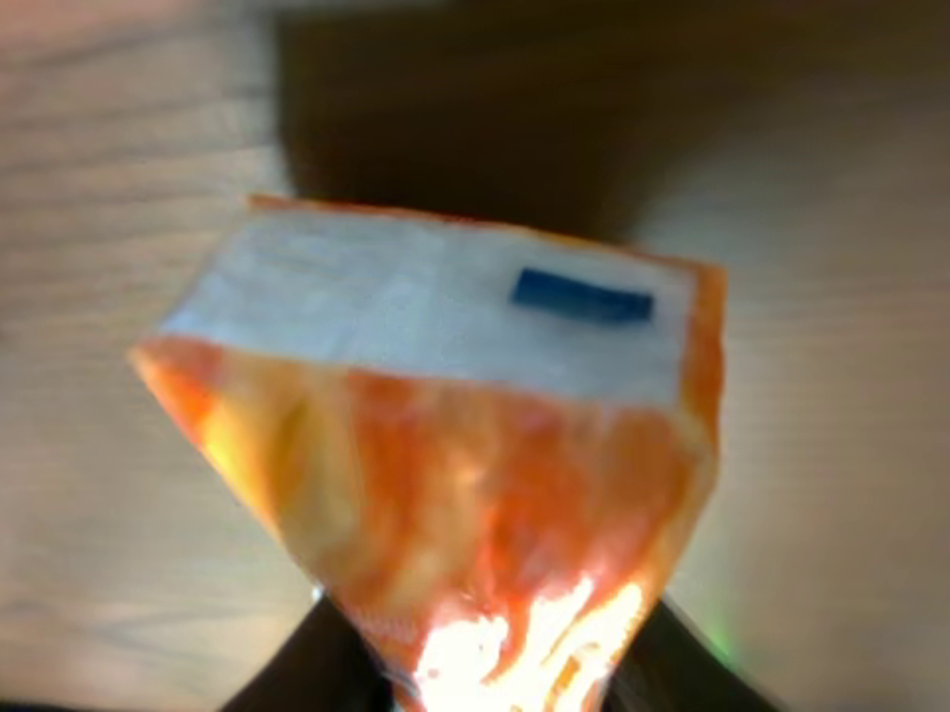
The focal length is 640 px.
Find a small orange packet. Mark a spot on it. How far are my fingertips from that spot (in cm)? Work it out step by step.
Where the fingertips would meet: pixel (467, 589), depth ≈ 9.5 cm
Small orange packet: pixel (432, 376), depth ≈ 5.6 cm
Forward = object depth − fingertip depth = 5.6 − 9.5 = -3.9 cm
Right of the fingertips ≈ -0.3 cm
Down from the fingertips ≈ -3.3 cm
Distance = √(forward² + right² + down²) = √((-3.9)² + (-0.3)² + (-3.3)²) = 5.1 cm
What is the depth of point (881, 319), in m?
0.09
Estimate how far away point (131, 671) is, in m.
0.30
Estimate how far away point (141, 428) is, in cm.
13.2
